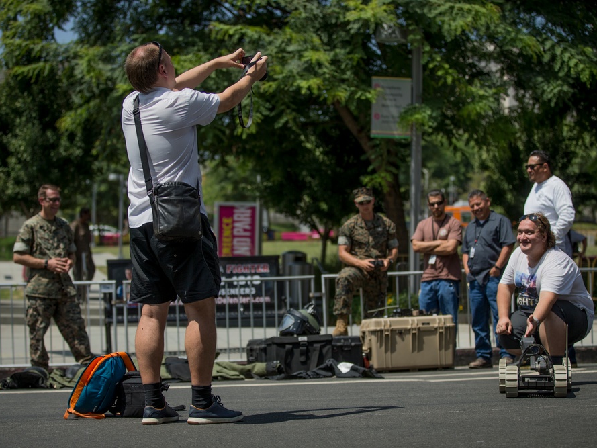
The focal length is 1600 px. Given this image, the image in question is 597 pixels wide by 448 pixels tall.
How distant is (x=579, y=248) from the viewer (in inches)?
1122

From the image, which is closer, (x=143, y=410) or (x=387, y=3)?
(x=143, y=410)

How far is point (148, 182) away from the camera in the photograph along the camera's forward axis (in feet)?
28.7

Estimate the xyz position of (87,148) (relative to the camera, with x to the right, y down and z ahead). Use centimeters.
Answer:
(-445, -159, 3381)

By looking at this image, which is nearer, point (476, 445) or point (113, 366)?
point (476, 445)

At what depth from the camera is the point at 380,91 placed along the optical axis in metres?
25.1

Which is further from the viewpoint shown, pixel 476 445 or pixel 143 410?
pixel 143 410

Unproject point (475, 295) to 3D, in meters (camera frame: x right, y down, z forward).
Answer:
(1.87, 0.76, 16.93)

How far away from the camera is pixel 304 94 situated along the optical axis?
26.2 m

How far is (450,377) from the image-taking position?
1456 centimetres

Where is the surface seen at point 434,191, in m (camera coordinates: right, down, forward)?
(1.51, -0.37, 17.88)

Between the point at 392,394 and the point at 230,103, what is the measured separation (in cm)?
351

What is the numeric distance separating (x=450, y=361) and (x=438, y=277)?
1314 millimetres

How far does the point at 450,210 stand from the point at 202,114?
6891cm

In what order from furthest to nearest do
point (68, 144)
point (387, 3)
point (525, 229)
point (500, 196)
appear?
point (500, 196), point (68, 144), point (387, 3), point (525, 229)

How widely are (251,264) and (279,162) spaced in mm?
6709

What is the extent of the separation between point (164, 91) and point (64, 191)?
27828 millimetres

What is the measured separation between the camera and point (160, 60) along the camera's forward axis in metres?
8.94

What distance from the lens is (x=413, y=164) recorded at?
2488 centimetres

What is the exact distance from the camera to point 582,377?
43.4 ft

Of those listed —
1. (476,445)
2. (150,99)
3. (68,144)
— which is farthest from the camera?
(68,144)

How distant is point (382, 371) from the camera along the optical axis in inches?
633

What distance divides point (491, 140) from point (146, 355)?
20.1 metres
